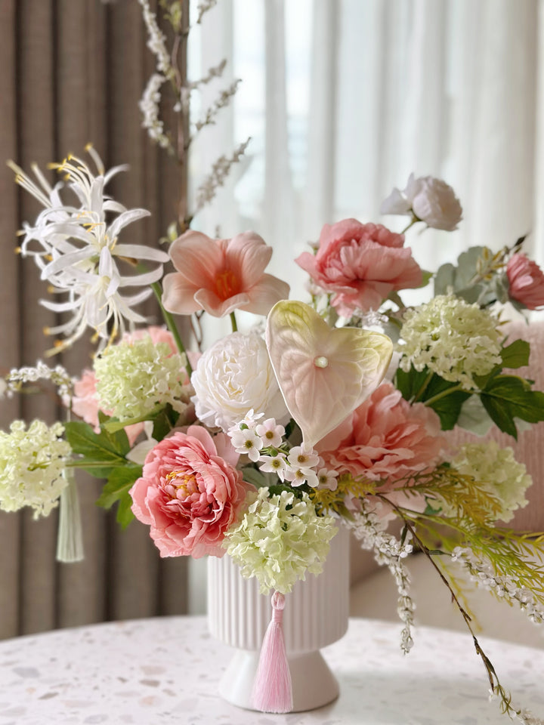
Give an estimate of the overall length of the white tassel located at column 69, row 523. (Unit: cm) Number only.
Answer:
9.5
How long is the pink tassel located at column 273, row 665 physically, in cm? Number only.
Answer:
10.5
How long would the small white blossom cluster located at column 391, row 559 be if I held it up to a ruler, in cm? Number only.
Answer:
13.1
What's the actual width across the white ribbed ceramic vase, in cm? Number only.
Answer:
15.8
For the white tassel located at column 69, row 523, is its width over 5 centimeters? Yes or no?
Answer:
no
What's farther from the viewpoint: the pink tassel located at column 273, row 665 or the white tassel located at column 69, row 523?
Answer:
white tassel
